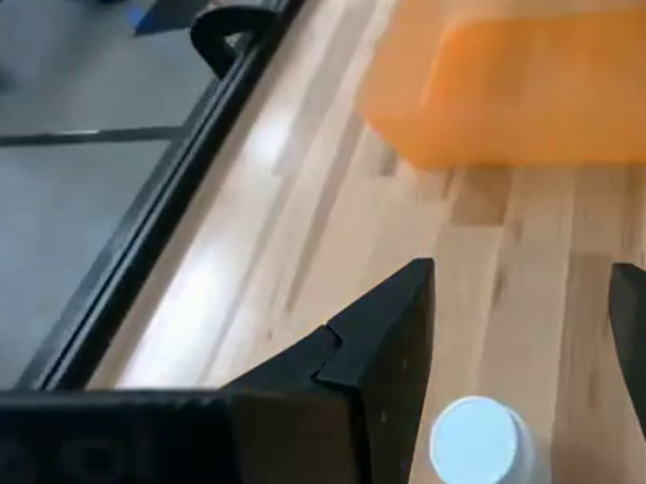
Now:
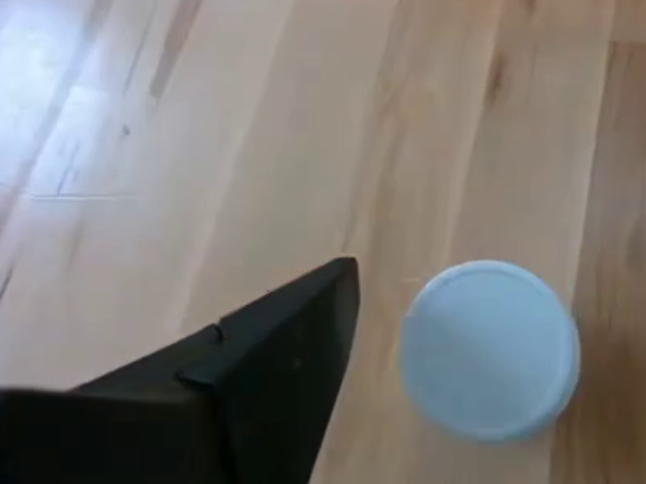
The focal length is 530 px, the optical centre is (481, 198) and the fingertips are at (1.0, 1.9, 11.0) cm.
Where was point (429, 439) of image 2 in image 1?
out of view
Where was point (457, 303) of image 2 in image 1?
[458, 421]
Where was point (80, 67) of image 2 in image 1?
[243, 297]
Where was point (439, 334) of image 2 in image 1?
[449, 439]
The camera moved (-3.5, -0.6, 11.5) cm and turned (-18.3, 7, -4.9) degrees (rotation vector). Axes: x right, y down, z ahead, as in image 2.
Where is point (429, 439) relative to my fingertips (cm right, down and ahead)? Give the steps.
Same point in image 1: out of view, so can't triangulate
Depth by eye ≈ 16.8 cm
Right of the camera = (x - centre x) * depth / focal length = (429 - 481) * 16.8 / 530 = -1.6 cm
Down from the camera = (y - centre y) * depth / focal length = (439 - 198) * 16.8 / 530 = 7.6 cm
Offset = (right, down, depth) - fingertips = (-1.6, 7.6, 16.8) - (1.0, 1.9, 11.0) = (-2.6, 5.7, 5.8) cm
Between the fingers? no
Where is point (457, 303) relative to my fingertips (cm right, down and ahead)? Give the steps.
Same point in image 1: (458, 421)
Lens distortion: small
Without the rotation = (458, 421) rotated by (18.3, -7, 4.9) degrees = (385, 236)
Parallax in x = 385 - 457 = -72 px
Pixels from centre = 385 - 481 = -96 px
Depth = (focal length * move right - pixels from centre * move ahead) / parallax = (530 * (-3.5) - (-96) * 11.5) / (-72) = (-1855 - (-1104)) / (-72) = -751 / (-72) = 10.4 cm
Right of the camera = (x - centre x) * depth / focal length = (457 - 481) * 10.4 / 530 = -0.5 cm
Down from the camera = (y - centre y) * depth / focal length = (303 - 198) * 10.4 / 530 = 2.1 cm
Offset = (right, down, depth) - fingertips = (-0.5, 2.1, 10.4) - (1.0, 1.9, 11.0) = (-1.5, 0.2, -0.6) cm
Between the fingers? yes
